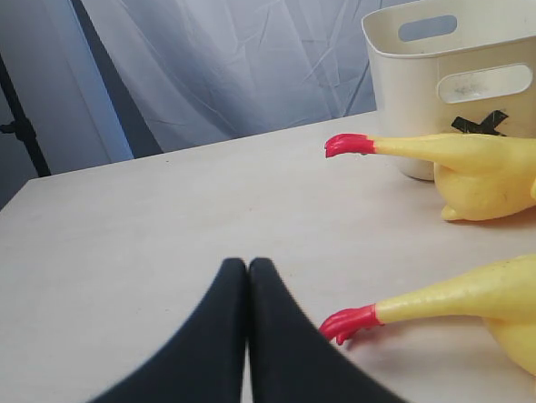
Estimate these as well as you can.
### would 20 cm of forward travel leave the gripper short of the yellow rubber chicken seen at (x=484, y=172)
Yes.

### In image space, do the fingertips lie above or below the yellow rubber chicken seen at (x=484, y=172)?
Below.

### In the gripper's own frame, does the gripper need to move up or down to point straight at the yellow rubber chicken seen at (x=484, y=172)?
Down.

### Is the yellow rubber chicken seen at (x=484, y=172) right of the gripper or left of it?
Right.

